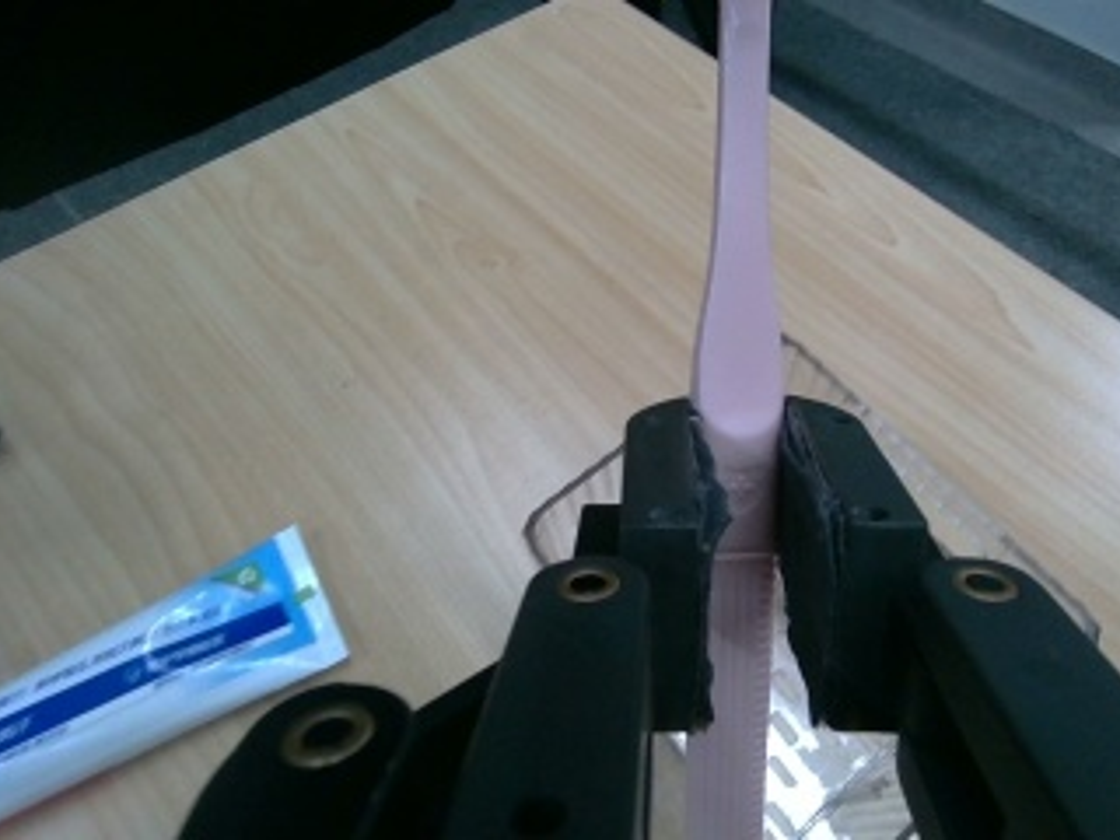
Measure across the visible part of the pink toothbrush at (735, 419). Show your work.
Real span ≈ 1.0 cm
Edges: (700, 419), (777, 420)
Apparent span = √((777 - 700)² + (420 - 419)²) = 77 px
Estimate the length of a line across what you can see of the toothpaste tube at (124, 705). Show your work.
Real span ≈ 4.2 cm
Edges: (91, 638), (146, 748)
Apparent span = √((146 - 91)² + (748 - 638)²) = 123 px
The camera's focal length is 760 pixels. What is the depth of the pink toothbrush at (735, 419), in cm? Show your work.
Depth = focal length · real span / apparent span = 760 · 1.0 / 77 = 9.9 cm
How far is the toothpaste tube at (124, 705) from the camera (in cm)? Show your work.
Depth = focal length · real span / apparent span = 760 · 4.2 / 123 = 26.0 cm
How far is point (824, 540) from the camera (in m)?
0.079
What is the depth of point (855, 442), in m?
0.092
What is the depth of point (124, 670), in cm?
25.1
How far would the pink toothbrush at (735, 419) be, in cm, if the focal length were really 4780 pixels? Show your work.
Depth = focal length · real span / apparent span = 4780 · 1.0 / 77 = 62.1 cm
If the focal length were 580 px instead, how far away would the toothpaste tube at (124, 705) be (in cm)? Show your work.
Depth = focal length · real span / apparent span = 580 · 4.2 / 123 = 19.8 cm
